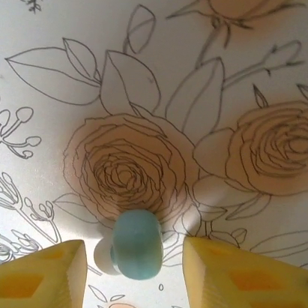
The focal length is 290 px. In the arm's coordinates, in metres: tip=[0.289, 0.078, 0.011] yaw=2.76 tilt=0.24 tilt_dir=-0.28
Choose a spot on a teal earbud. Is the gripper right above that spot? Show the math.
Teal earbud: at (138, 253)
Going straight down, the gripper lands at: (136, 252)
Error right in the image ~ 0.002 m
Error up in the image ~ 0.007 m
Image right, in the arm's axes = (cos(yaw), sin(yaw)) = (cos(2.76), sin(2.76)) = (-0.928, 0.372)
Image up, in the arm's axes = (-sin(yaw), cos(yaw)) = (-0.372, -0.928)
Move = error right * image right + error up * image up = 0.002 * (-0.928, 0.372) + 0.007 * (-0.372, -0.928) = (-0.004, -0.006) m
Goal = tip + move = (0.289, 0.078) + (-0.004, -0.006) = (0.285, 0.072) m
Length of the move = sqrt((-0.004)**2 + (-0.006)**2) = 0.007 m
Lined up (within 0.02 m)? 0.007 < 0.02, so yes
